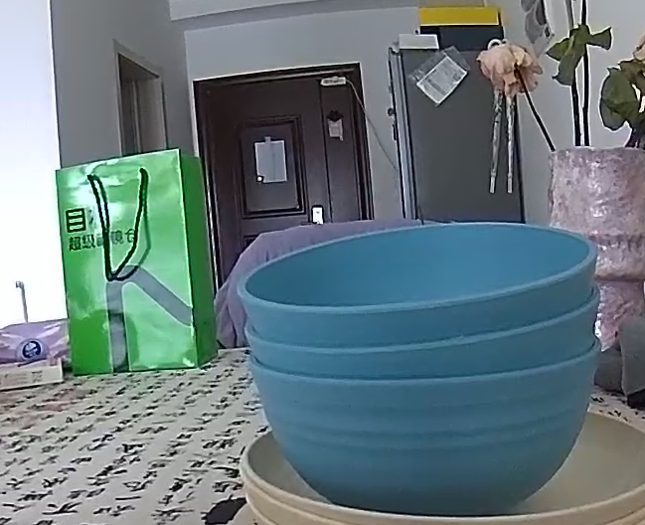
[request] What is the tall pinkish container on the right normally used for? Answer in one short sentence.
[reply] It is used for holding flowers.
[request] Report the depth value at the point at (x=178, y=422). (in cm) Round it.
[reply] about 60 centimetres
[request] From this vantage point, how far off is the bowls seen at (x=421, y=377) (cm)? Round it.
[reply] about 24 centimetres
[request] Compute the norm of the vector from the point at (x=639, y=2) to the bowls seen at (x=421, y=377). (in cm) Round it.
[reply] about 164 centimetres
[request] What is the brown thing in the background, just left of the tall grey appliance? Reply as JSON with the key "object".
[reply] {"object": "door"}
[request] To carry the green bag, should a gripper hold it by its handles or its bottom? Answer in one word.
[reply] Handles
